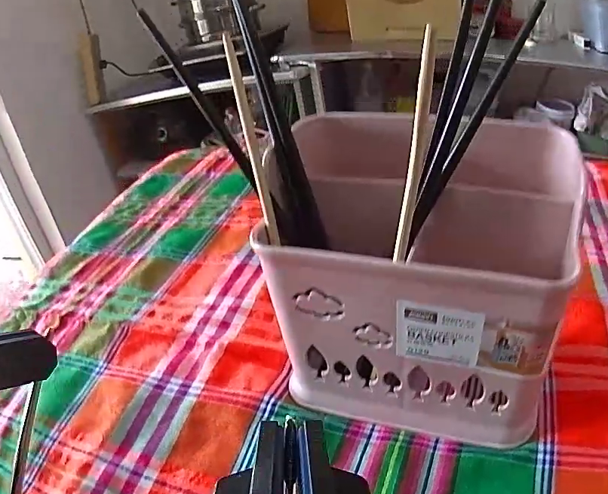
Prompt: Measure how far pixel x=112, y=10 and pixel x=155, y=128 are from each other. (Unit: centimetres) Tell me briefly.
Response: Estimated: 47.4 cm.

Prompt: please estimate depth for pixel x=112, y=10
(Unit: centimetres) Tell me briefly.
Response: 136.3 cm from the camera.

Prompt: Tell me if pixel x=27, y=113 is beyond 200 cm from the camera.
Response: no

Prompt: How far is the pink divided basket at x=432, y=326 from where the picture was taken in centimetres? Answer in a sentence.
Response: It's roughly 19.6 cm from the lens.

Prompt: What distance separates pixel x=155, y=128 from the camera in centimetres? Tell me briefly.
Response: 149.5 cm or so.

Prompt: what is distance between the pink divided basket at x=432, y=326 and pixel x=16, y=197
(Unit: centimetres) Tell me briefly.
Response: approx 140.6 cm

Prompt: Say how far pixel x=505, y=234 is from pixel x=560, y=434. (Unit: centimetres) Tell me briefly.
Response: Best guess: 11.6 cm.

